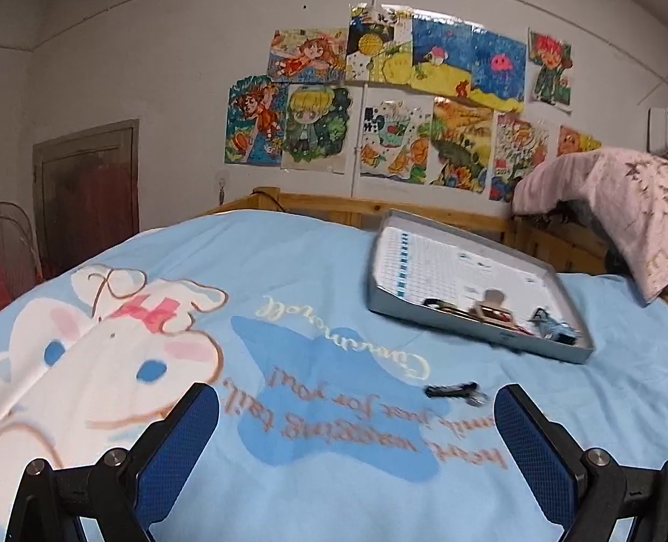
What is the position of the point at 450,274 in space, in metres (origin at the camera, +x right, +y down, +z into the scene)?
(0.178, 0.005, 0.491)

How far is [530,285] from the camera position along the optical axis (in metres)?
0.53

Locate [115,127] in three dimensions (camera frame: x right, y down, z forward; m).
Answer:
(-1.077, -0.713, 1.256)

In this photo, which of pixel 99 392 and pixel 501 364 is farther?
pixel 501 364

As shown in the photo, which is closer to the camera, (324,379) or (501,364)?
(324,379)

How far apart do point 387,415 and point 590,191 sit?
83.0cm

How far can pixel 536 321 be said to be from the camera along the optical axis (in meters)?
0.42

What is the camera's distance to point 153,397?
0.18m

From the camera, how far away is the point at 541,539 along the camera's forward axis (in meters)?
0.13

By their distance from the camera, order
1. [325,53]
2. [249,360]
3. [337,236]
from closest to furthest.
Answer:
[249,360], [337,236], [325,53]

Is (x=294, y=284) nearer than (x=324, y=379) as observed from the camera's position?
No

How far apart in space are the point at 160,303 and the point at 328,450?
212 mm

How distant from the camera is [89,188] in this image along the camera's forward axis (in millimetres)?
1366

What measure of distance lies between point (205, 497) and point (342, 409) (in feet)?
0.43

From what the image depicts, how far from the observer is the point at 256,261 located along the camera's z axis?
0.42m

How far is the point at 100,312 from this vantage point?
279 millimetres

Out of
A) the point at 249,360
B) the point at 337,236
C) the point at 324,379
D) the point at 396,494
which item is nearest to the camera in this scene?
the point at 396,494

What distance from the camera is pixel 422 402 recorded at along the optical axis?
0.927ft

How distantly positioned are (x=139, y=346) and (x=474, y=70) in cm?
141.5

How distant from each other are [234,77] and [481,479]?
1.47 metres

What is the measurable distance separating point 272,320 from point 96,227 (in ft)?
5.53

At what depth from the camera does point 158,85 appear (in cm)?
118.5

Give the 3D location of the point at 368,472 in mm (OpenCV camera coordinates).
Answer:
(21, 129, 185)
